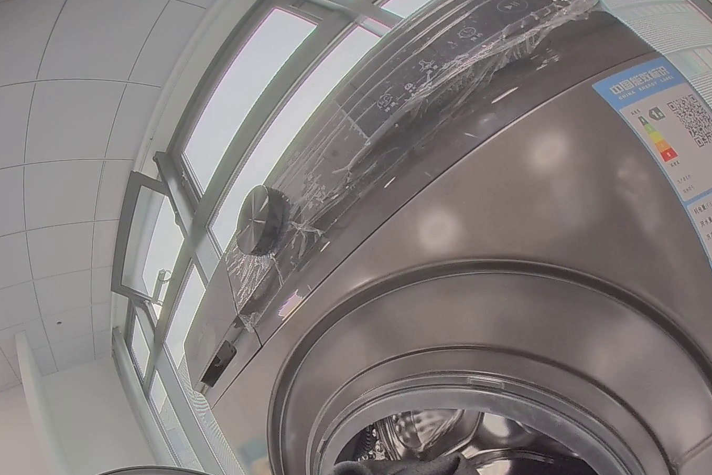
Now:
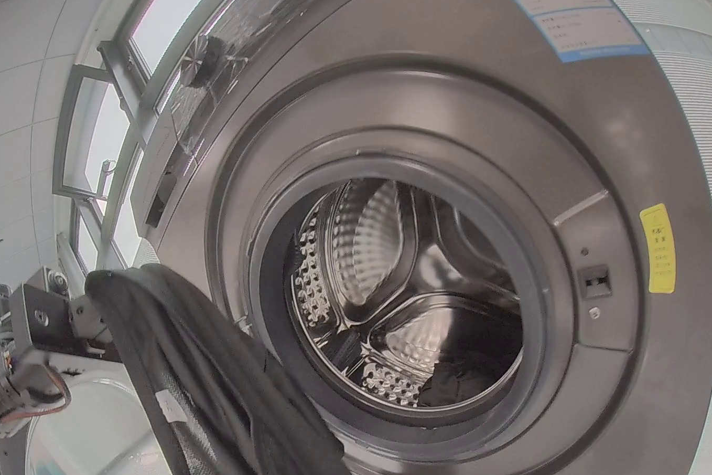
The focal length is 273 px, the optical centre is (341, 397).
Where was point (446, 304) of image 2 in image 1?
[510, 455]
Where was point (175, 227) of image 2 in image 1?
[234, 393]
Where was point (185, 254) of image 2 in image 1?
[244, 423]
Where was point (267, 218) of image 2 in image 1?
[345, 423]
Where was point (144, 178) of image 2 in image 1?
[200, 336]
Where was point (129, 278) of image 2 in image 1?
moved
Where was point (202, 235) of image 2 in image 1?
[264, 414]
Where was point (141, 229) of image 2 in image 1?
[196, 382]
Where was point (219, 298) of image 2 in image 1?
[280, 474]
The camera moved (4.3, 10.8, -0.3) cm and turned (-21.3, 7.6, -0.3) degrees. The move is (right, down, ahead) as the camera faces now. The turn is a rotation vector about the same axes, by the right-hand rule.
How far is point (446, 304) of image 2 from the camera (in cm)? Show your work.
Match in image 1: (510, 455)
Lens distortion: too large to triangulate
Depth: about 46.8 cm
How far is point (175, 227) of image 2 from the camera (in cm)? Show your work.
Match in image 1: (234, 393)
Lens distortion: too large to triangulate
Depth: about 29.4 cm
